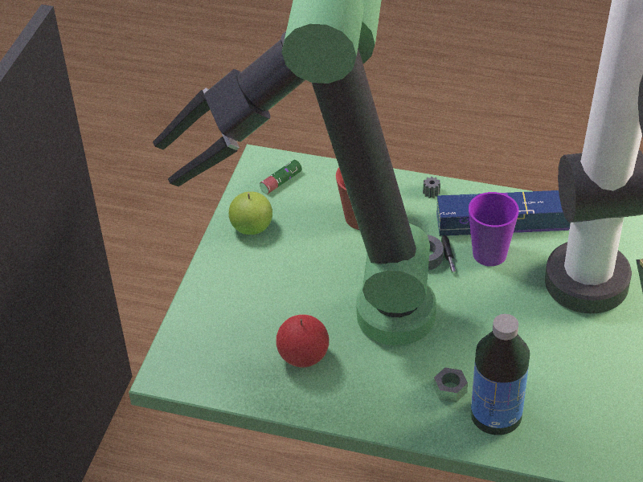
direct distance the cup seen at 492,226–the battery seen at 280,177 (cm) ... 36
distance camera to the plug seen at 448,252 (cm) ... 188
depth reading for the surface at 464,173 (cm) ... 302
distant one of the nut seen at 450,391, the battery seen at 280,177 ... battery
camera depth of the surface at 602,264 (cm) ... 177
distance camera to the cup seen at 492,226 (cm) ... 180
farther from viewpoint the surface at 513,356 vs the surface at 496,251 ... surface at 496,251
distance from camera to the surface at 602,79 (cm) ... 154
